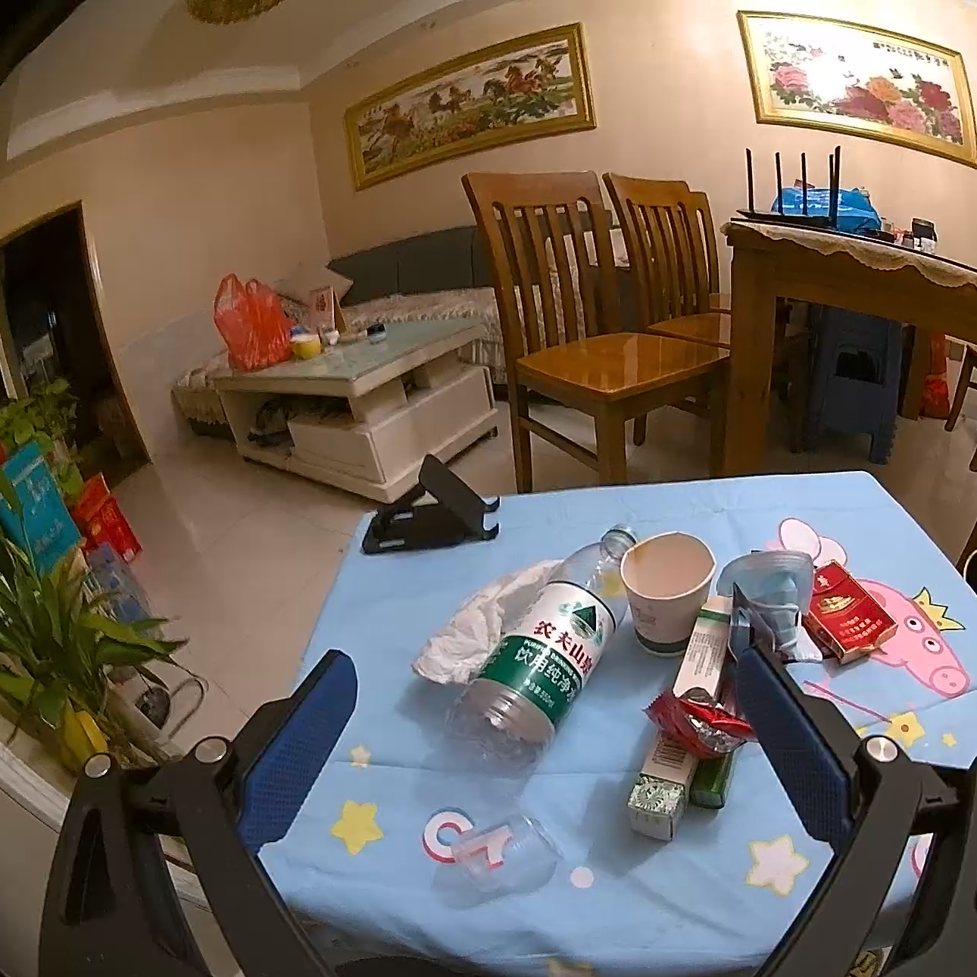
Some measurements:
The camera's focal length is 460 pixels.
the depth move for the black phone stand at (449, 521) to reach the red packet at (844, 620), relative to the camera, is closer
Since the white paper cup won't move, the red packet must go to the left in the image to meet it.
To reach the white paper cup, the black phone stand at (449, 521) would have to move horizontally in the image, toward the right.
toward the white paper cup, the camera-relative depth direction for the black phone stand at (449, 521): closer
